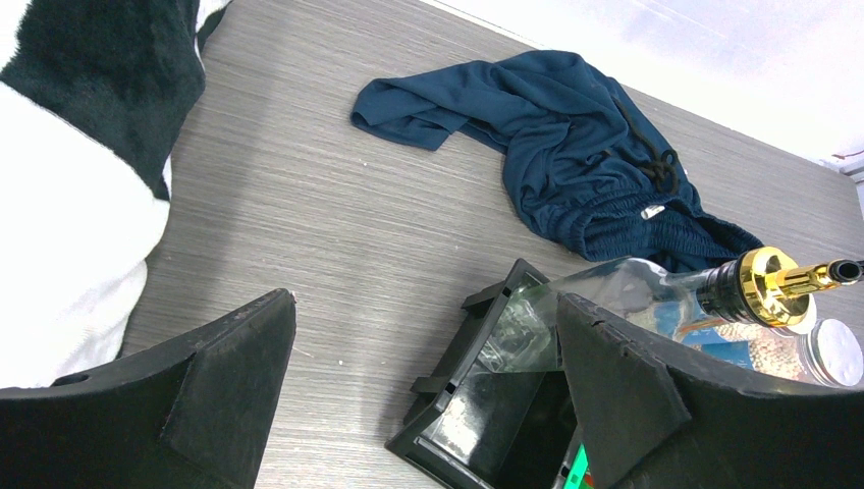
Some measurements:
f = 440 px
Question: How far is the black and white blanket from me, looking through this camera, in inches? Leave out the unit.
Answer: 7.8

